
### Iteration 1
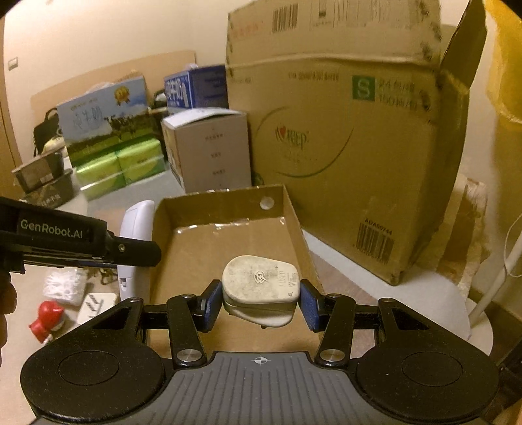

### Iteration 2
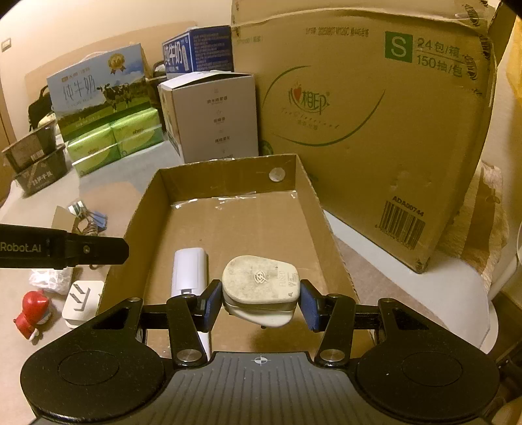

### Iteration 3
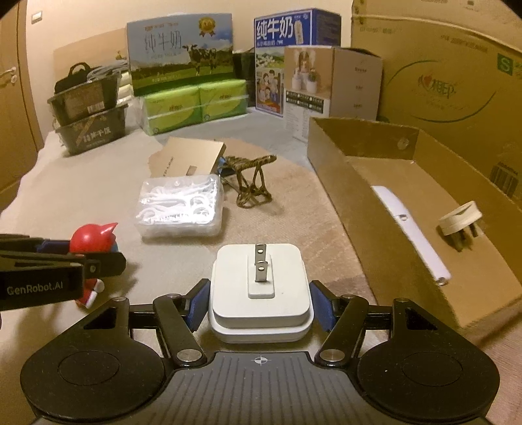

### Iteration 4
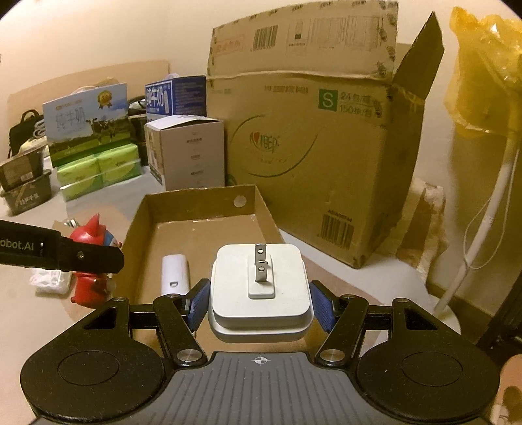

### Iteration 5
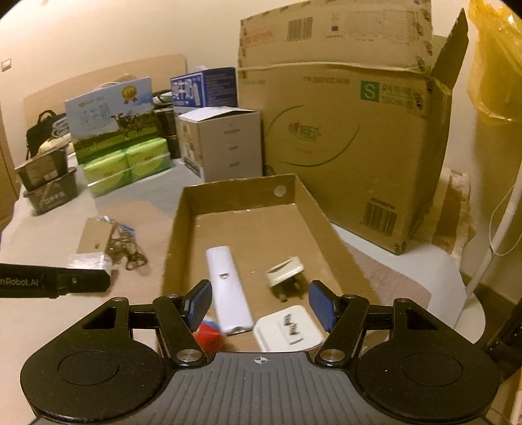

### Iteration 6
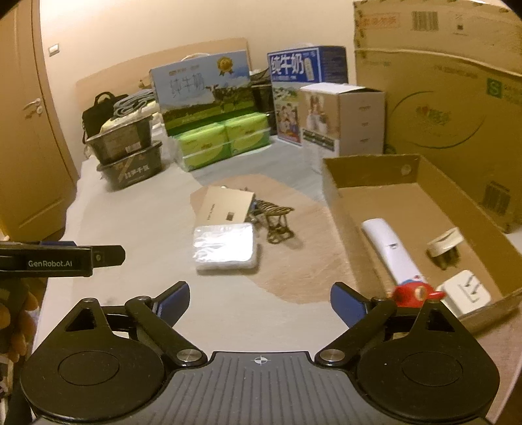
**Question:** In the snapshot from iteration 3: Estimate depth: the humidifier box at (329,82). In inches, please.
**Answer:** 12.4 in

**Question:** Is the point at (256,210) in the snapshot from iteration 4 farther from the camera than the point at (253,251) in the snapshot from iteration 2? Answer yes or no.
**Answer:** yes

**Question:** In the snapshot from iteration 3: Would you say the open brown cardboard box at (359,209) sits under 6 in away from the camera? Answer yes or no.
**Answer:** no

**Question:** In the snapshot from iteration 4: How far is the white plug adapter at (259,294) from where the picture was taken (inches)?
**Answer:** 4.5 in

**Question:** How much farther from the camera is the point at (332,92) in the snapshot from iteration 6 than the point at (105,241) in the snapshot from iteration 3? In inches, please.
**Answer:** 8.3 in

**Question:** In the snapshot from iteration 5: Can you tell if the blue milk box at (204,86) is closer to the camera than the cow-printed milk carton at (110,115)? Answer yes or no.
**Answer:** yes

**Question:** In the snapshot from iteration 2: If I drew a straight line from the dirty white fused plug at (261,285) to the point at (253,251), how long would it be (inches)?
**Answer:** 6.7 in

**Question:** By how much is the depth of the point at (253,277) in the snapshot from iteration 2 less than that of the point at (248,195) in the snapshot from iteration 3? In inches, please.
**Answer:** 5.9 in

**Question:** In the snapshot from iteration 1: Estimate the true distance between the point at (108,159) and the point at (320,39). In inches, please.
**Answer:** 23.3 in

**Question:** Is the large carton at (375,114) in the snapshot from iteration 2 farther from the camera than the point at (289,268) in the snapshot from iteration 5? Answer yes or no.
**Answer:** no

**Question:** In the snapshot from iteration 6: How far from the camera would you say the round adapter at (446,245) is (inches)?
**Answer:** 9.6 in

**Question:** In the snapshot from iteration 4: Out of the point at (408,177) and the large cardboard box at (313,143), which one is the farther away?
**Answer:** the point at (408,177)

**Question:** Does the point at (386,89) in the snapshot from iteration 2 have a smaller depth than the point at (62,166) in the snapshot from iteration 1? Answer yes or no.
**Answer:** yes

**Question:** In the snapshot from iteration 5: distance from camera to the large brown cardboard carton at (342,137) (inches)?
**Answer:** 13.3 in

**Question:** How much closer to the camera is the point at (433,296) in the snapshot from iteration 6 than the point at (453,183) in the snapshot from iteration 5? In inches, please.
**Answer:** 15.3 in

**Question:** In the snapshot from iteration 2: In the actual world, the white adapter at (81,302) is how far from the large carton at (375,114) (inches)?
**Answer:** 14.6 in

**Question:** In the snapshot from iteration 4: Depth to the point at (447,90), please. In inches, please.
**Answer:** 19.5 in

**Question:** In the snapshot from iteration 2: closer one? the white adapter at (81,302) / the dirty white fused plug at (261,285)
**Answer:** the dirty white fused plug

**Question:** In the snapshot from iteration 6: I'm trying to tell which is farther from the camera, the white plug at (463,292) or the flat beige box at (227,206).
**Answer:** the flat beige box

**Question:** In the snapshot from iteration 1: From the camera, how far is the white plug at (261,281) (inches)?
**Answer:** 5.0 in

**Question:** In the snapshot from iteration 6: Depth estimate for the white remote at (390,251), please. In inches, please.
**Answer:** 11.0 in

